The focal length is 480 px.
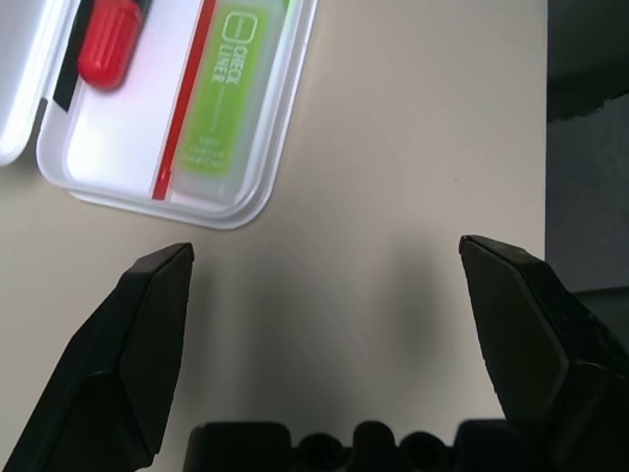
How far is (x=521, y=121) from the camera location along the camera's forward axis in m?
0.171

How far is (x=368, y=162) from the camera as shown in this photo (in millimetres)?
172

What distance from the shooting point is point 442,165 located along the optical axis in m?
0.170

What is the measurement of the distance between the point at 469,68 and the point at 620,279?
2.881 ft

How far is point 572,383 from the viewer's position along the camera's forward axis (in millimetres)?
75

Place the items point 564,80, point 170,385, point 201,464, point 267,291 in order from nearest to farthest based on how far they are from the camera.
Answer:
point 201,464, point 170,385, point 267,291, point 564,80

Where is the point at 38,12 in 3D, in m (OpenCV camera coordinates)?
(-0.097, -0.079, 0.162)

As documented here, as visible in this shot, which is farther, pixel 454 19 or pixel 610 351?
pixel 454 19

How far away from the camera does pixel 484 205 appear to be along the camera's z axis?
0.167m

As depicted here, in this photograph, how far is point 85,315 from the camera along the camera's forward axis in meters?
0.166

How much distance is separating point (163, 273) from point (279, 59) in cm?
10.8

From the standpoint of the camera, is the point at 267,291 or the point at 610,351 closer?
the point at 610,351

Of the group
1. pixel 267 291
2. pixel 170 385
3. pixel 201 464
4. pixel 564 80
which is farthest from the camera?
pixel 564 80

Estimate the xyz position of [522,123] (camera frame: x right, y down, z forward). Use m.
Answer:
(0.073, -0.040, 0.171)

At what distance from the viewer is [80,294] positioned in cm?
16.8

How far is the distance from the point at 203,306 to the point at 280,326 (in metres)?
0.029

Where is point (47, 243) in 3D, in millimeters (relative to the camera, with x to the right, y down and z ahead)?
(-99, 3, 171)

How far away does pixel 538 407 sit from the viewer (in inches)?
3.31

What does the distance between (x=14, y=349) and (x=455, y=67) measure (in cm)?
19.0

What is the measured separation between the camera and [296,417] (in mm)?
158

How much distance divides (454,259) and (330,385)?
0.060 meters

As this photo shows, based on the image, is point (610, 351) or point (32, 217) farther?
point (32, 217)

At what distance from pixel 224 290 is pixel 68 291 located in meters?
0.058
